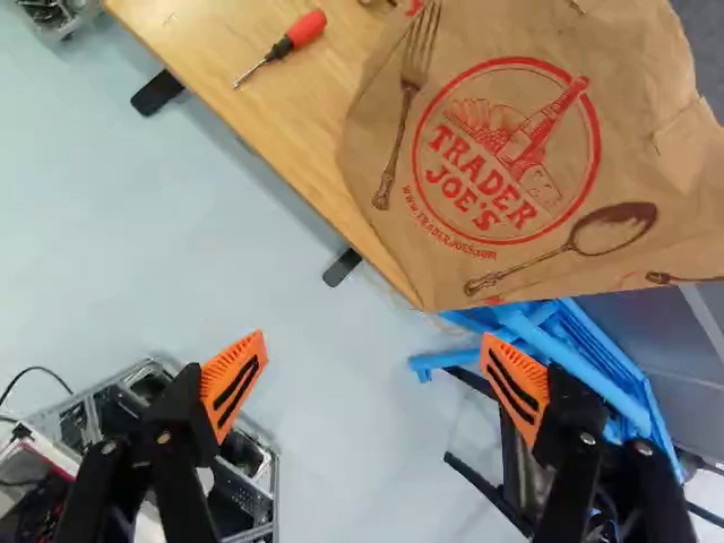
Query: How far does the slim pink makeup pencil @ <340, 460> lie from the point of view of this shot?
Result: There isn't a slim pink makeup pencil in this view.
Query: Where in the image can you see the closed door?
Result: I can't find the closed door in this picture.
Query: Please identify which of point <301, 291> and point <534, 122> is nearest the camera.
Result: Point <534, 122> is the nearer one.
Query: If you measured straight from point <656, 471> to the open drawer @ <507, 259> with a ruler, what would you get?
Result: This photo doesn't show any open drawer.
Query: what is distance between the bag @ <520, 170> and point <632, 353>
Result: Roughly 1.422 m in a straight line.
